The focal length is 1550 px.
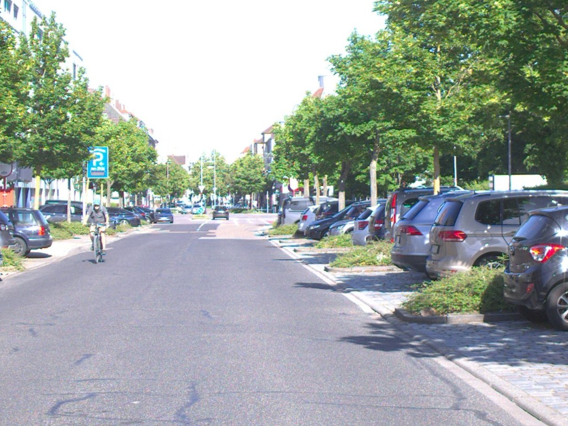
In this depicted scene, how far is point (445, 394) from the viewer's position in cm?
1270

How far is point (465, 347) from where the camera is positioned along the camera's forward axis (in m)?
16.5

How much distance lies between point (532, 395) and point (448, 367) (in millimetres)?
2391

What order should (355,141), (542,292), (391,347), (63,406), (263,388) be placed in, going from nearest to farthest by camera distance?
(63,406) < (263,388) < (391,347) < (542,292) < (355,141)

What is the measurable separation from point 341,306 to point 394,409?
11.3 metres

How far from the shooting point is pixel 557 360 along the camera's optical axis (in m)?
15.0

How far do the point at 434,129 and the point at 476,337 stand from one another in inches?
683

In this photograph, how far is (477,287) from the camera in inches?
808

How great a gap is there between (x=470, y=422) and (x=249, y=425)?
5.45ft

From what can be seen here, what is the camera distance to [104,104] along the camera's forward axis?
201 ft

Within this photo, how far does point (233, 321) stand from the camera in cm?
2015

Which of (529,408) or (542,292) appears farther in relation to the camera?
(542,292)

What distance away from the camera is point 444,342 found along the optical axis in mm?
17246

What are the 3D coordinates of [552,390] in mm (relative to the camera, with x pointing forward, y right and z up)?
(12691, 2186, -1438)

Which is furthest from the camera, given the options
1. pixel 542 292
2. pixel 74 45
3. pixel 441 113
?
pixel 74 45

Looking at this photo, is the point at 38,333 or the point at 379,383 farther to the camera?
the point at 38,333

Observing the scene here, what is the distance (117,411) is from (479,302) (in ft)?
31.4

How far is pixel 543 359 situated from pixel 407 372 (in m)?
1.66

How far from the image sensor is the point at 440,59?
112ft

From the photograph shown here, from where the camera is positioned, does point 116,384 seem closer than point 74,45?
Yes

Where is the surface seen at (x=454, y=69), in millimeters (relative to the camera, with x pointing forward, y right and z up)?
(34823, 3817, 3184)

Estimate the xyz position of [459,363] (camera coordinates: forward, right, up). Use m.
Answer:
(15.24, 1.72, -1.46)

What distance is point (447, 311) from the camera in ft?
67.4
